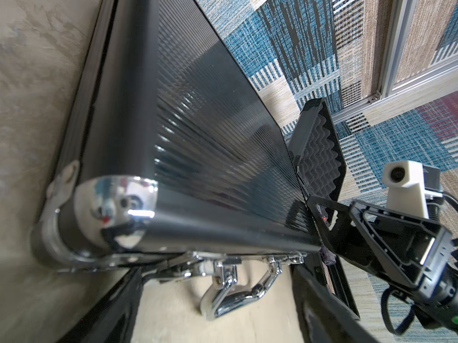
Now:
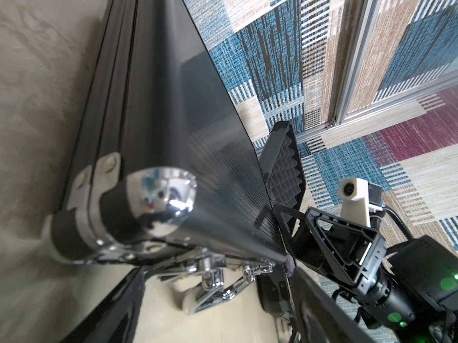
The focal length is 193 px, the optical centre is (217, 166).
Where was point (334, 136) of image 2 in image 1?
[380, 111]
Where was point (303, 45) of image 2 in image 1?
[335, 9]
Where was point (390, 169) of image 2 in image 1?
[457, 143]
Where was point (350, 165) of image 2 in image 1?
[402, 142]
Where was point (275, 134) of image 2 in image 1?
[306, 114]
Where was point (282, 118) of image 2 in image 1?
[315, 96]
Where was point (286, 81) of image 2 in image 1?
[317, 55]
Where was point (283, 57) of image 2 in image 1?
[312, 28]
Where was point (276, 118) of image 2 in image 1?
[308, 98]
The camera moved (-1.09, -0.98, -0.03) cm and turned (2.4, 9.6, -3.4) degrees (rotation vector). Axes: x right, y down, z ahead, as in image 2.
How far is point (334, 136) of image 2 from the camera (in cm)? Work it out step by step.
Same point in image 1: (380, 111)
Lens distortion: small
Corrected for the turn = (380, 111) rotated by (-2.4, -9.6, 3.4) degrees = (332, 133)
Shift in y = 133 - 136 = -3 px, too small to triangulate
Depth ≈ 83.9 cm
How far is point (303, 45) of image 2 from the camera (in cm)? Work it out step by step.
Same point in image 1: (335, 9)
Lens distortion: small, but non-square pixels can throw off triangulation
Depth ≈ 48.9 cm
